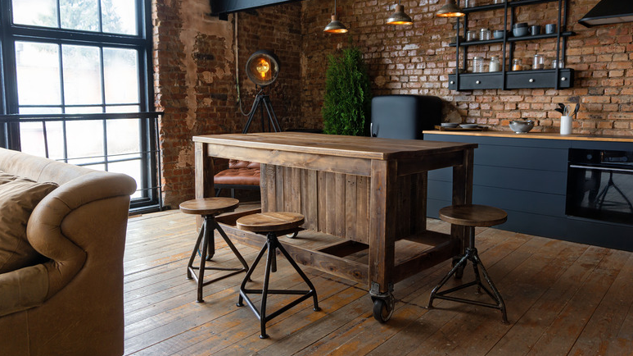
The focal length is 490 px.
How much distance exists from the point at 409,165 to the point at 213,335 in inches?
55.5

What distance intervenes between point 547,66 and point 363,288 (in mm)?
3159

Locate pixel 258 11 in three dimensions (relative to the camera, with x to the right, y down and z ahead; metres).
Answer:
(-0.75, -2.14, 6.29)

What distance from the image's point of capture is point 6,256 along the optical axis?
75.3 inches

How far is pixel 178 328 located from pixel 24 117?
9.19ft

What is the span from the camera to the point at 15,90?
4.41m

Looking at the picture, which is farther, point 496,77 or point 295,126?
point 295,126

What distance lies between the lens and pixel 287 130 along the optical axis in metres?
6.82

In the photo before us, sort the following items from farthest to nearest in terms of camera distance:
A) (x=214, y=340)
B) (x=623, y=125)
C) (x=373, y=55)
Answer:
1. (x=373, y=55)
2. (x=623, y=125)
3. (x=214, y=340)

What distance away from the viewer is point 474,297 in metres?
3.04

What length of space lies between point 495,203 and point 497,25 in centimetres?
191

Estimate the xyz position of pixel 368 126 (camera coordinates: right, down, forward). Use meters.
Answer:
(0.65, -0.64, 6.06)

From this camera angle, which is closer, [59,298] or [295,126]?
[59,298]

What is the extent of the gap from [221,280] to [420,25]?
3.87 m

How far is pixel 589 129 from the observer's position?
15.2 feet

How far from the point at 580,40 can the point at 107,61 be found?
467 centimetres

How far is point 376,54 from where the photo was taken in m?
6.14

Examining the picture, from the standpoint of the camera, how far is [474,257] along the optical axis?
2868mm

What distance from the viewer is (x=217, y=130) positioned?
5899 mm

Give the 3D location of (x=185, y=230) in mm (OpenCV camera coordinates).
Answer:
(-1227, 495, 4567)

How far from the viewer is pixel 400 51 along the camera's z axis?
5.88m

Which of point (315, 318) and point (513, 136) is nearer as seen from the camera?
point (315, 318)

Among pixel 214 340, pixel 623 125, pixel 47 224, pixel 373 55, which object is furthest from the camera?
pixel 373 55
